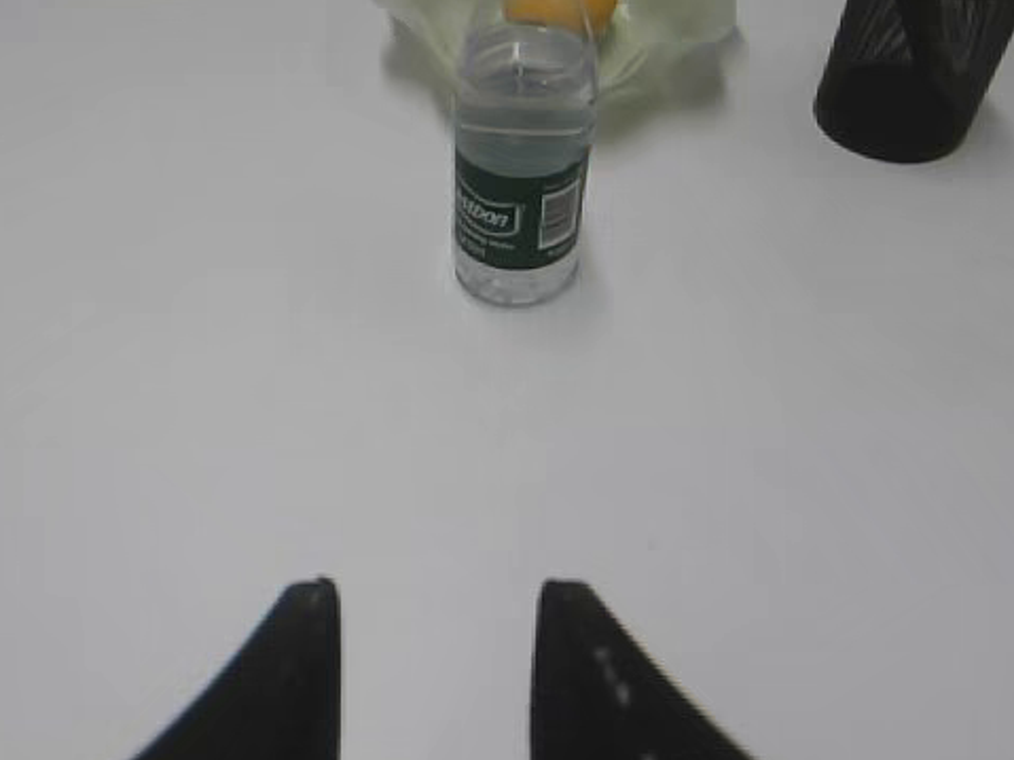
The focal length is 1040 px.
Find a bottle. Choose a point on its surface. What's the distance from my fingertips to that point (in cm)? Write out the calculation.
Where the fingertips would meet: at (434, 686), depth ≈ 12.0 cm
Bottle: at (526, 66), depth ≈ 39.6 cm
Forward = object depth - fingertip depth = 39.6 - 12.0 = 27.6 cm
Right of the fingertips ≈ 4.1 cm
Down from the fingertips ≈ -15.4 cm
Distance = √(forward² + right² + down²) = √(27.6² + 4.1² + (-15.4)²) = 31.9 cm
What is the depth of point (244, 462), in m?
0.425
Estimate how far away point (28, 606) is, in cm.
38.4
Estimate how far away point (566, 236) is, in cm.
45.1
